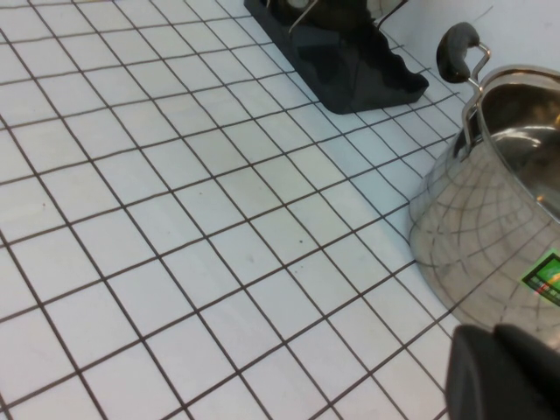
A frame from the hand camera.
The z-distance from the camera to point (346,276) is 16.2 in.
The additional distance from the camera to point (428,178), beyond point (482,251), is 2.8 in.
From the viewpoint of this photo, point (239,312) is 14.2 in away.
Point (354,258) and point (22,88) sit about 11.6 in from each other.
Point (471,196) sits 15.0 in from the camera.
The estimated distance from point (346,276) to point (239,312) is 3.8 in.
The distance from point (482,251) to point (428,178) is 3.7 in.
